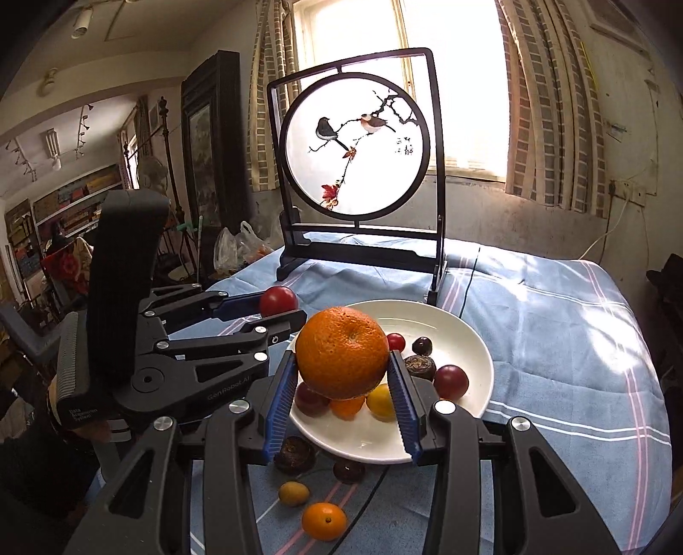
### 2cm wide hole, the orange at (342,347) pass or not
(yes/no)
no

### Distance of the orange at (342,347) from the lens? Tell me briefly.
Depth: 11.0cm.

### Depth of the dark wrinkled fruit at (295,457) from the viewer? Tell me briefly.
Close to 21.0cm.

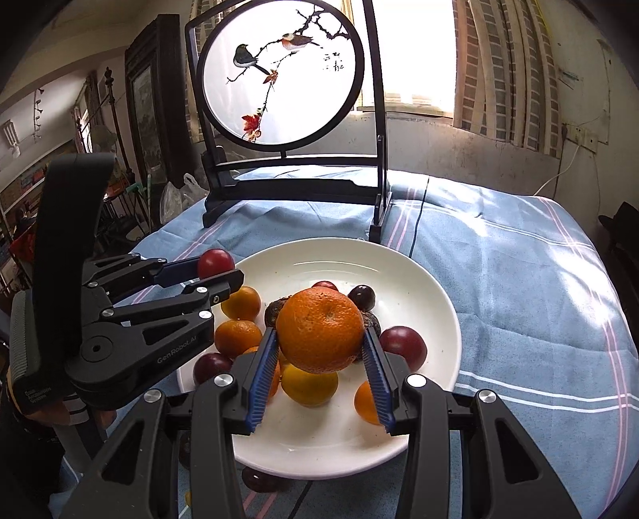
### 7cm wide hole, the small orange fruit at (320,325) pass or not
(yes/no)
yes

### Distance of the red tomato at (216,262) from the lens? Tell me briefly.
Depth: 17.3cm.

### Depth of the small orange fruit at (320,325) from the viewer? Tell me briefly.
Close to 11.0cm.

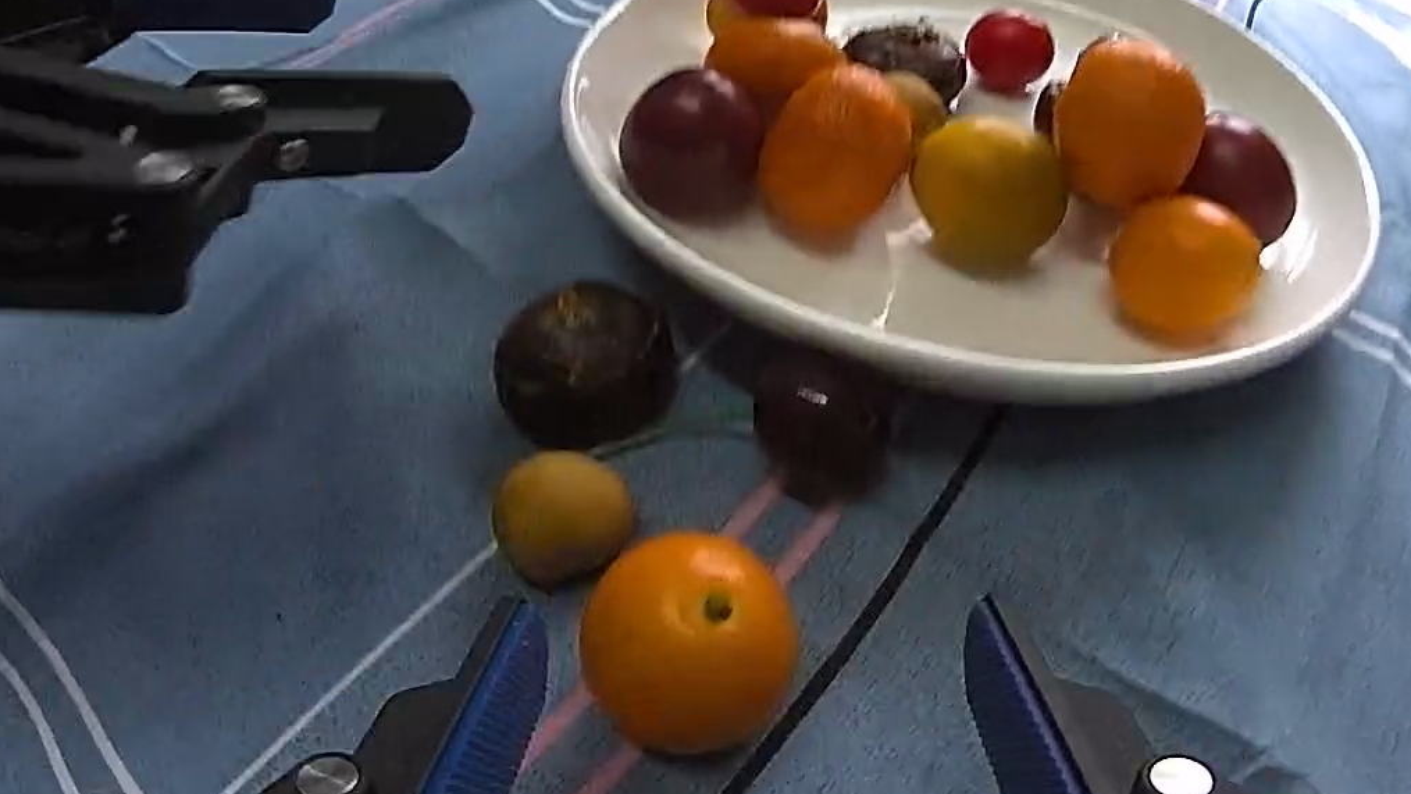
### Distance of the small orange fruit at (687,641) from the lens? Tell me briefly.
Depth: 12.7cm.

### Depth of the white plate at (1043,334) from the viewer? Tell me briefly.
Close to 20.3cm.

